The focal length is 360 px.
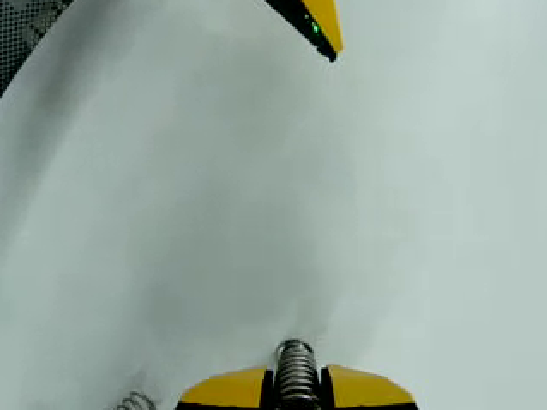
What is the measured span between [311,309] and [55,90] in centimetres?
18.9

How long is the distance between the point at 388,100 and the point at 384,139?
2.2 centimetres

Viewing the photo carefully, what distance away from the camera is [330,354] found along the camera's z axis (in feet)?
0.510

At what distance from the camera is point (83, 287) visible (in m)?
0.163

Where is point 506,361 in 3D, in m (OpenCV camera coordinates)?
(0.124, 0.085, 0.151)

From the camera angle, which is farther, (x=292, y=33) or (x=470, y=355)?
(x=292, y=33)

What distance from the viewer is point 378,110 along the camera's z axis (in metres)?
0.173

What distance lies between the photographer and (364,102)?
0.570 feet

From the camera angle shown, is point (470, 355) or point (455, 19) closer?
point (470, 355)

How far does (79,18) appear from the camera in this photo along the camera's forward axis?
188mm

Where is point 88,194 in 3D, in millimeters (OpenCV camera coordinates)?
(-97, -5, 170)

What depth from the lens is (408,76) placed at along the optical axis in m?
0.176

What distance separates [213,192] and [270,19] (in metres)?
0.102

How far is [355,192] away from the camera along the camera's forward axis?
0.167 m

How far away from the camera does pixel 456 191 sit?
0.166 metres

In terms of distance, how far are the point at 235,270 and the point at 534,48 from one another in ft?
0.769

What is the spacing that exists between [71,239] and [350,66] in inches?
6.79

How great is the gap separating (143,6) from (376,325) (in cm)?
22.2

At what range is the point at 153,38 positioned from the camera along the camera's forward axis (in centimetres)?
18.3

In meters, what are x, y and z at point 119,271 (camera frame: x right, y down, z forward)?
(-0.076, 0.033, 0.164)
